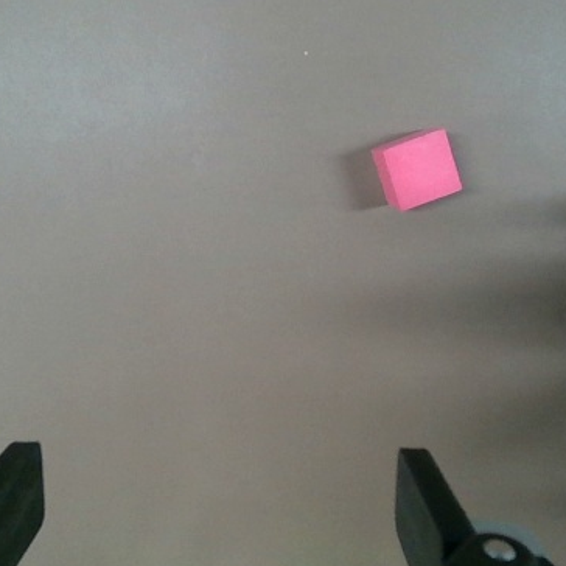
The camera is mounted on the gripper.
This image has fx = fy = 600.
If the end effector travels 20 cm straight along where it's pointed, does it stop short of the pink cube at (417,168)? yes
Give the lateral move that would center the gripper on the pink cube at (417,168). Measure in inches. Maybe 6.1 in right.
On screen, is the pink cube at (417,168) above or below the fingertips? The pink cube at (417,168) appears above the fingertips in the photo.
